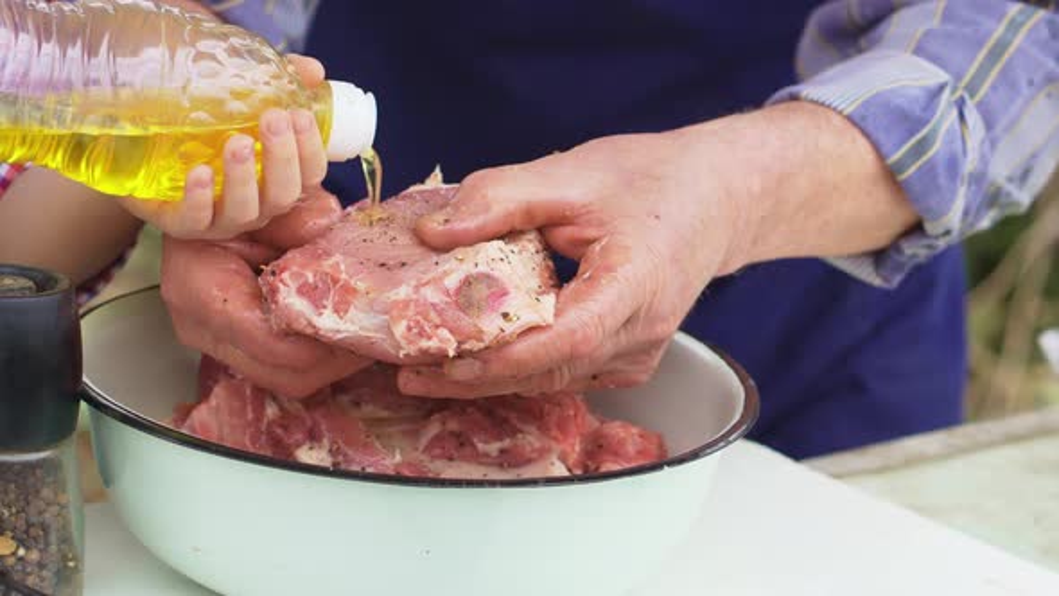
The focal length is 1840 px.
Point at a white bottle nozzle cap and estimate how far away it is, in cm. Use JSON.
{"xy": [350, 121], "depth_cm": 77.5}
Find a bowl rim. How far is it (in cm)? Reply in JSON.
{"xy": [415, 480], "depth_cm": 71.2}
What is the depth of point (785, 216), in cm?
96.0
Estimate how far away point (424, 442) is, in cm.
84.3
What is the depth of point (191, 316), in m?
0.812
